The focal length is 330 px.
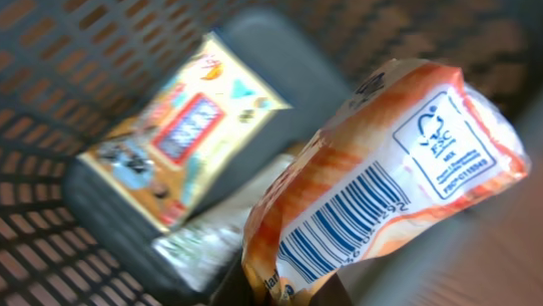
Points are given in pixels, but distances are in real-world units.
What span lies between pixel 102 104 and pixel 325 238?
0.35 metres

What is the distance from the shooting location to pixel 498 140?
0.06 metres

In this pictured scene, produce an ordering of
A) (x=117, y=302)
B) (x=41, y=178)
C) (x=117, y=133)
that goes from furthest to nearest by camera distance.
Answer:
(x=117, y=133) > (x=41, y=178) > (x=117, y=302)

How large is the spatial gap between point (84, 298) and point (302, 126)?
301 mm

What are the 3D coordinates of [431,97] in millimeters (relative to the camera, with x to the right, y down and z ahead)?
(31, -11, 62)

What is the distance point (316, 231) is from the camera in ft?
0.22

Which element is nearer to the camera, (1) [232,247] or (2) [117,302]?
(2) [117,302]

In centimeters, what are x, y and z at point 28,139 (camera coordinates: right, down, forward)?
(-22.2, -1.2, 29.6)

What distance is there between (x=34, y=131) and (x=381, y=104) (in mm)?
331

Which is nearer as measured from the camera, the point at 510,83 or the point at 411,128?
the point at 411,128

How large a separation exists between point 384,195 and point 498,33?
25.1 cm

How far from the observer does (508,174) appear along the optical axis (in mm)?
62

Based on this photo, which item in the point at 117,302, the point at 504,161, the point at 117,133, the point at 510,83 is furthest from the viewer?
the point at 117,133

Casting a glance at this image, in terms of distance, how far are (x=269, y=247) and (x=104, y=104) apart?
33.8cm

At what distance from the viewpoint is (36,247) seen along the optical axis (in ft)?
0.92

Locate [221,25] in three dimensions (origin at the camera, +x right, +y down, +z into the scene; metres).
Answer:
(-0.062, -0.160, 0.409)

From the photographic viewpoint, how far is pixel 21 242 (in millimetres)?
272

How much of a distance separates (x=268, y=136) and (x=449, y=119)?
36.7 centimetres

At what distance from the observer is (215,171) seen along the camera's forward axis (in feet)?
1.27

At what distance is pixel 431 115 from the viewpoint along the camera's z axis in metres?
0.06

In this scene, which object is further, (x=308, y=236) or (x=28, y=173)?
(x=28, y=173)

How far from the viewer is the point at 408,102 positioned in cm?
6.3

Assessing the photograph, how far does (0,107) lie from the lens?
0.25m
